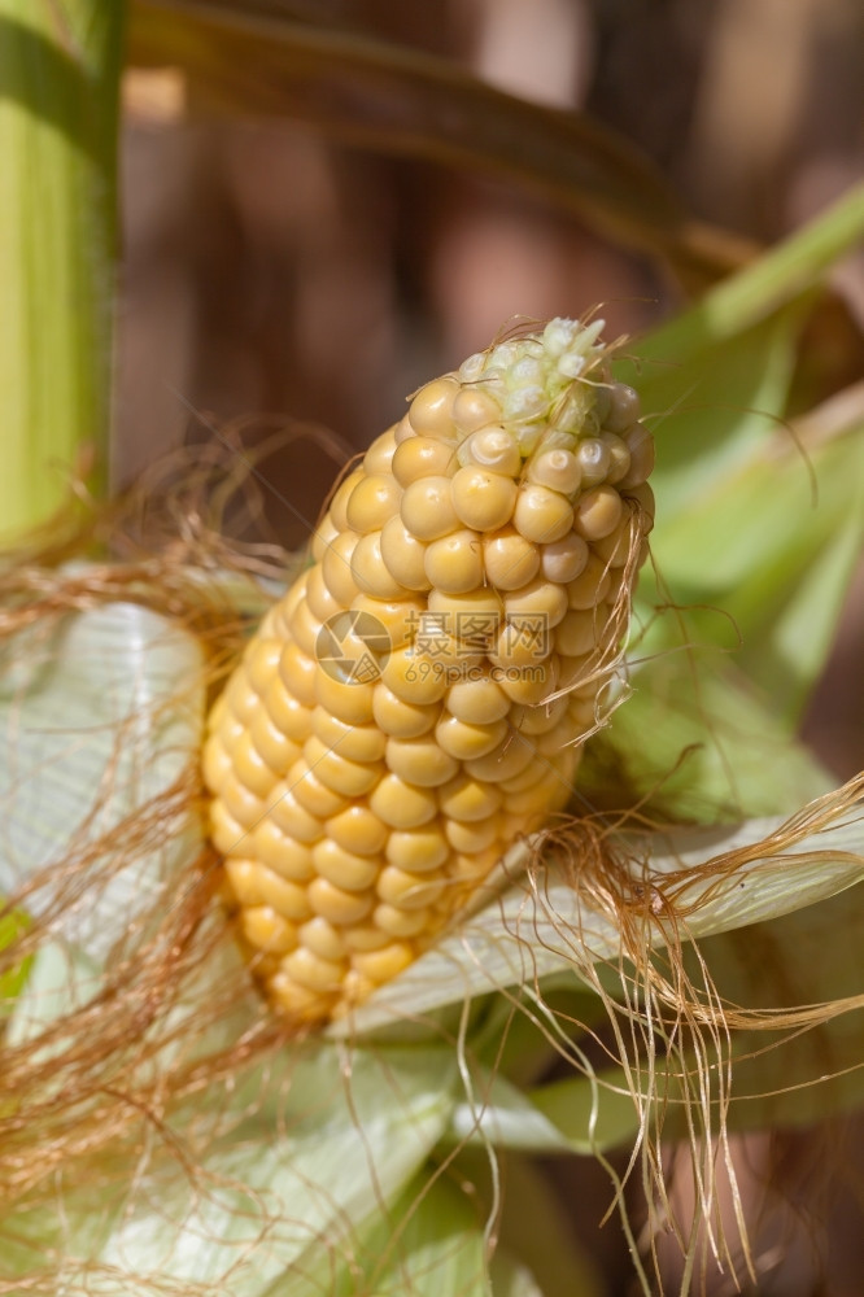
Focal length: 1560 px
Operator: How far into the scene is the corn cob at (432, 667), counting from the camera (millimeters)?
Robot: Its depth is about 195mm.
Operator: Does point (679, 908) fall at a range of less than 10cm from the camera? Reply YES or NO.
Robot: NO
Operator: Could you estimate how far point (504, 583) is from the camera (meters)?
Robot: About 0.19m from the camera.
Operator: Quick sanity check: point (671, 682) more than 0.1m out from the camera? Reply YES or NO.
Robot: YES
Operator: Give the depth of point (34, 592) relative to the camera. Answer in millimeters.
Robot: 272mm.
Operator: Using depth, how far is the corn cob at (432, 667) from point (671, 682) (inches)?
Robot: 3in
